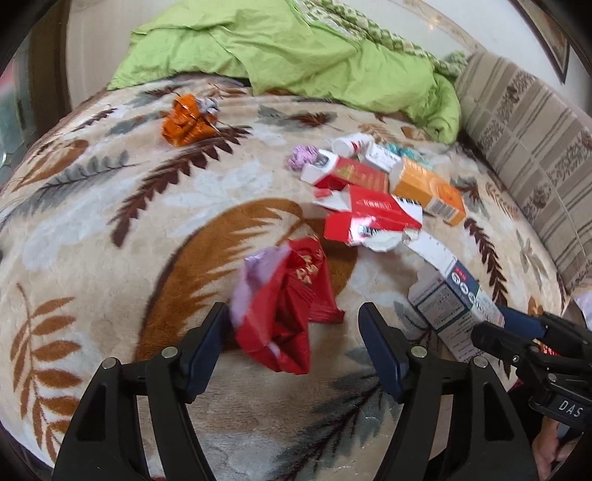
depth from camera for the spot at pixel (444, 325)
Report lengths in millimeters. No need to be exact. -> 131
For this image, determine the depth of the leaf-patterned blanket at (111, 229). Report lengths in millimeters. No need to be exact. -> 135
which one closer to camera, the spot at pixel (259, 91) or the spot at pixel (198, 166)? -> spot at pixel (198, 166)
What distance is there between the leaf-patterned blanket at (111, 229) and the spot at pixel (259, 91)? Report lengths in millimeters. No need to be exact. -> 438
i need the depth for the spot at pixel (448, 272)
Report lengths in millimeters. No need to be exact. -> 129
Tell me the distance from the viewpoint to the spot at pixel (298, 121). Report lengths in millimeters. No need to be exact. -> 338
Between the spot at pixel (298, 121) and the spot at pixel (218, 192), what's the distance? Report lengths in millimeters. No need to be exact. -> 231
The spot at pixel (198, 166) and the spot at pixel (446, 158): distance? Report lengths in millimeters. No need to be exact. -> 450
